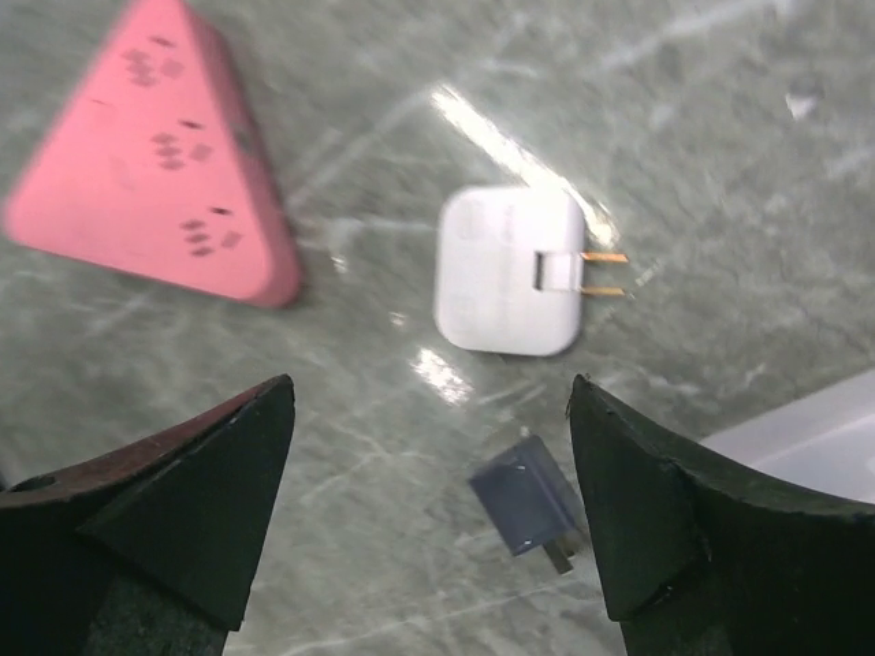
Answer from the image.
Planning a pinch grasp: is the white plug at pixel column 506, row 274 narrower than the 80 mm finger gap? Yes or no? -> Yes.
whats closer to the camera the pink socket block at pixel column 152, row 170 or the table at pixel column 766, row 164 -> table
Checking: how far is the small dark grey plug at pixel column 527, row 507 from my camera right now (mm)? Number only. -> 196
